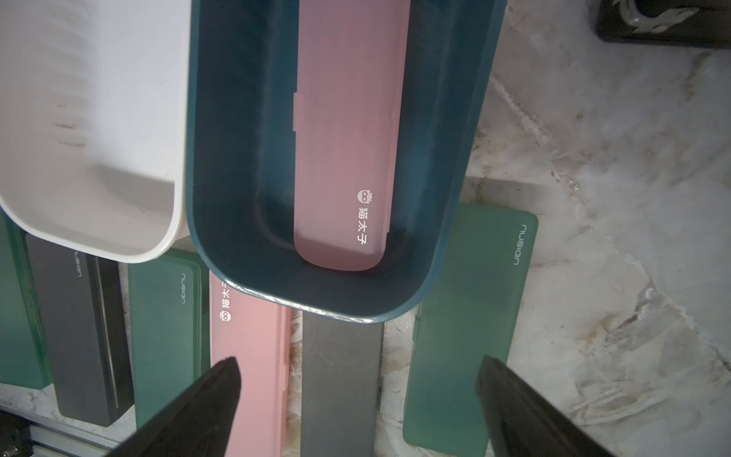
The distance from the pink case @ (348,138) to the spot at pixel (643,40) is 19.0 cm.
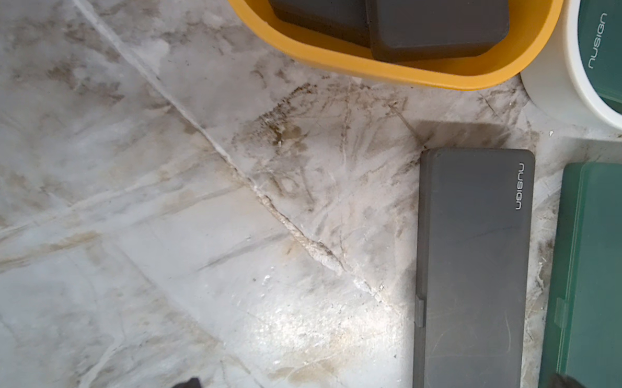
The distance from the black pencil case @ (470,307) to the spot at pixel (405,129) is 11.3 cm.
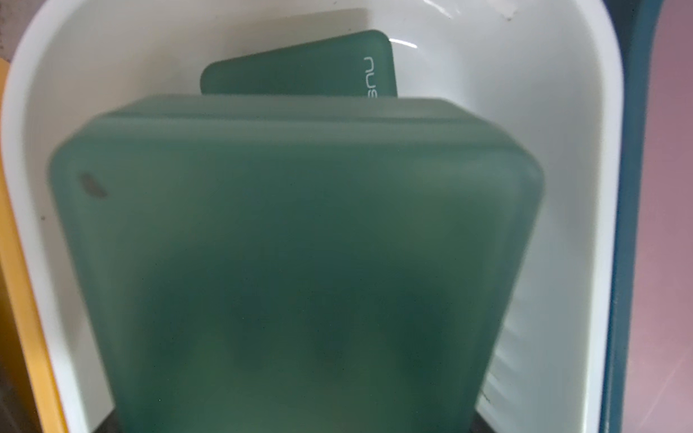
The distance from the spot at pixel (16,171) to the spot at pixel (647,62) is 15.2 cm.
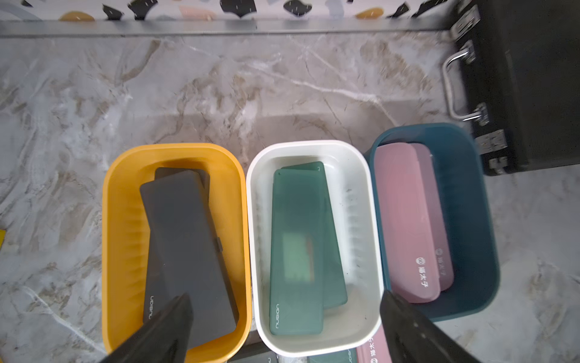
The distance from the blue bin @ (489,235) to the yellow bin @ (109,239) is 47.8 cm.
